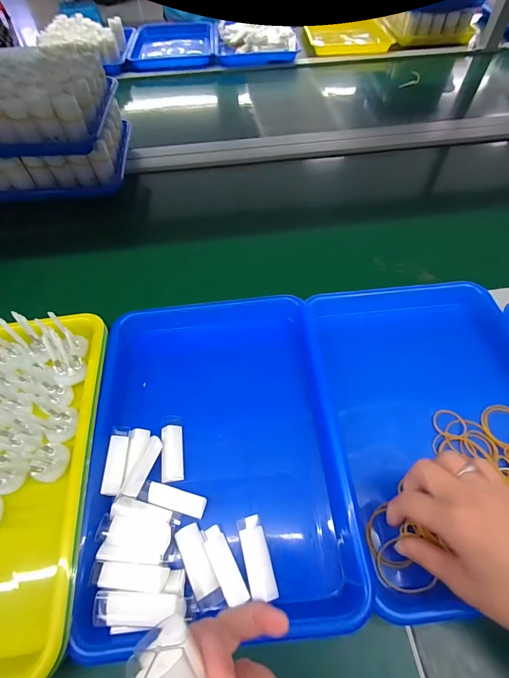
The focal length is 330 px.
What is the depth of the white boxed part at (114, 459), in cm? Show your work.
Endpoints: (121, 430), (109, 496)
Real span ≈ 6.8 cm
Span in pixels = √((121 − 109)² + (496 − 430)²) = 67 px
Distance = focal length × real span / span in pixels = 330 × 6.8 / 67 = 33.5 cm
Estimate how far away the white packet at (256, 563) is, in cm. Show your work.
Endpoints: (247, 517), (266, 602)
Real span ≈ 7.8 cm
Span in pixels = √((266 − 247)² + (602 − 517)²) = 87 px
Distance = focal length × real span / span in pixels = 330 × 7.8 / 87 = 29.6 cm
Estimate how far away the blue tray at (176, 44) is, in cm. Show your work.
Endpoints: (129, 49), (216, 45)
Real span ≈ 27.9 cm
Span in pixels = √((216 − 129)² + (49 − 45)²) = 87 px
Distance = focal length × real span / span in pixels = 330 × 27.9 / 87 = 105.8 cm
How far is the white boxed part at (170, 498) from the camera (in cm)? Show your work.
Endpoints: (142, 489), (204, 510)
Real span ≈ 6.3 cm
Span in pixels = √((204 − 142)² + (510 − 489)²) = 65 px
Distance = focal length × real span / span in pixels = 330 × 6.3 / 65 = 32.0 cm
